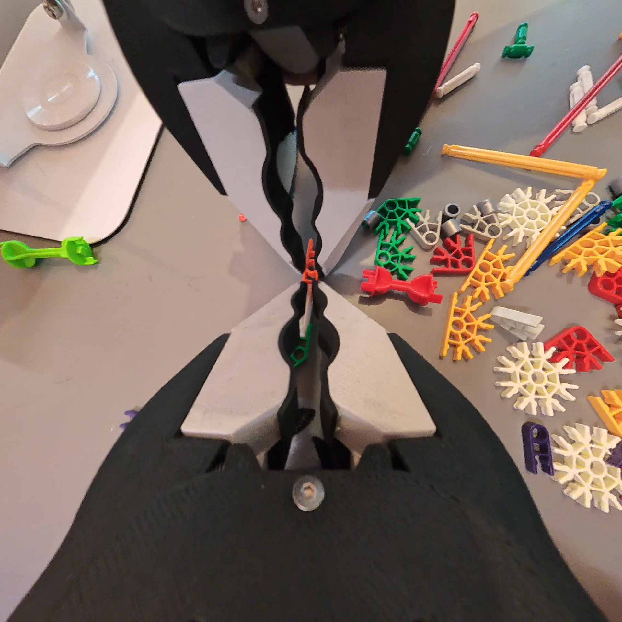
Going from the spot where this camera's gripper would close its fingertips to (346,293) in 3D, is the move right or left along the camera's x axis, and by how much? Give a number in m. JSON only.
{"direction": "right", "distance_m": 0.022}

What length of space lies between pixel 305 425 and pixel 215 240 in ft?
0.436

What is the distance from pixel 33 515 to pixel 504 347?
0.291 metres

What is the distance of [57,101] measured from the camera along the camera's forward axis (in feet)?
0.661

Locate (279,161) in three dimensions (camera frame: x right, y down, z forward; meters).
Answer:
(-0.015, -0.072, 0.126)

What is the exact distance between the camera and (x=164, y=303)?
0.568ft

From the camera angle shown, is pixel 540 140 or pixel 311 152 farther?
pixel 540 140

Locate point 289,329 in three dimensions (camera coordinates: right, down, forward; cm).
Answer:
(-0.8, 0.7, 9.9)

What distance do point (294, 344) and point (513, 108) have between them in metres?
0.219

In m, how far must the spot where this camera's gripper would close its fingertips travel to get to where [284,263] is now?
0.030

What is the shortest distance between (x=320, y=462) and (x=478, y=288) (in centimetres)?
13.3

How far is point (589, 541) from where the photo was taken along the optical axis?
0.414 ft

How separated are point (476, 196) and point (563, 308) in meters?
0.083

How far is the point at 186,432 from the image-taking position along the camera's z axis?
0.208ft

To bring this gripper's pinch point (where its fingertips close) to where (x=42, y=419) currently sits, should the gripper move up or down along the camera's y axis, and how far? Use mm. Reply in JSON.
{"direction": "down", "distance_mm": 84}

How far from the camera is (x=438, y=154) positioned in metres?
0.175

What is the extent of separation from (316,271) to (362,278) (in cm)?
3.0

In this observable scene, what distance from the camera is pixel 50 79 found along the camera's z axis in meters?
0.207

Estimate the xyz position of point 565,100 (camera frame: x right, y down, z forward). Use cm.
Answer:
(16.9, -13.9, 17.3)

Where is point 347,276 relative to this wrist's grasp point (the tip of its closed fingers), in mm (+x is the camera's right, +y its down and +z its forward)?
(23, -7, 13)

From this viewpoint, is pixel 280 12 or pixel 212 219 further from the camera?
pixel 212 219

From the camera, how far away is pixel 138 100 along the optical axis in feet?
0.673

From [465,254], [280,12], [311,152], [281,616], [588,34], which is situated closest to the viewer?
[281,616]

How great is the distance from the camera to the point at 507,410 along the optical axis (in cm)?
14.1

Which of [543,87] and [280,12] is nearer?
[280,12]

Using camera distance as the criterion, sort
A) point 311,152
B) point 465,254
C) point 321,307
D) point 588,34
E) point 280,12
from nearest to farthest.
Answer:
point 280,12
point 311,152
point 321,307
point 465,254
point 588,34

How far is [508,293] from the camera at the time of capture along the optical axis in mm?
153
